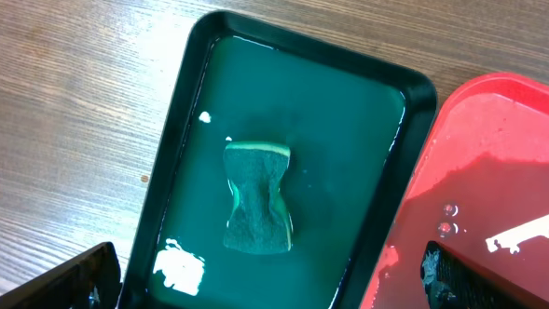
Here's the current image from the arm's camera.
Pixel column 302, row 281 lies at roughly 27.8 centimeters from the camera.
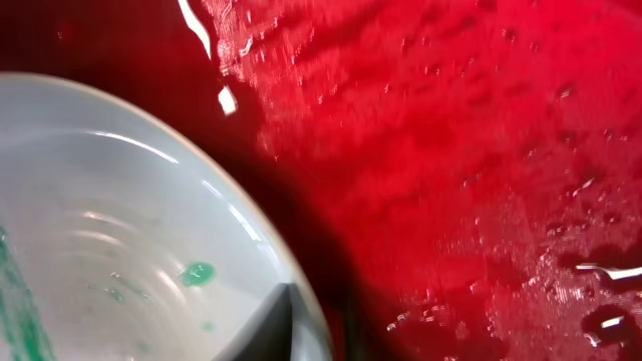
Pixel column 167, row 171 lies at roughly 10.2 centimeters from the camera.
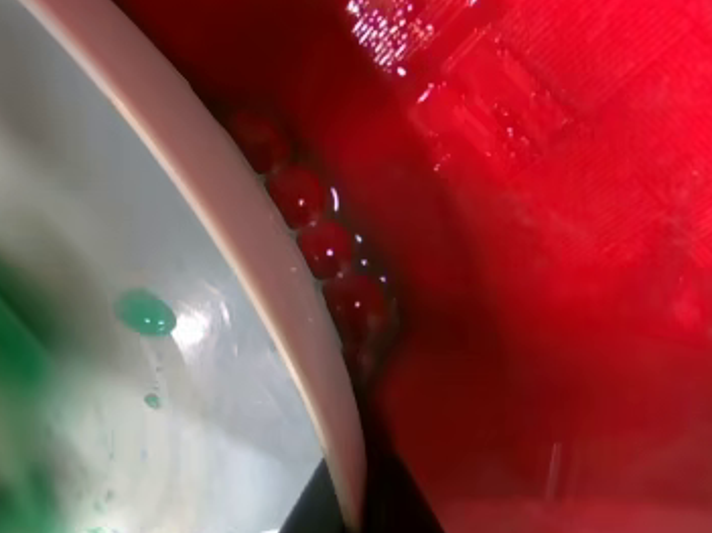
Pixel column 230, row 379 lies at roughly 10.2 centimeters from the camera.
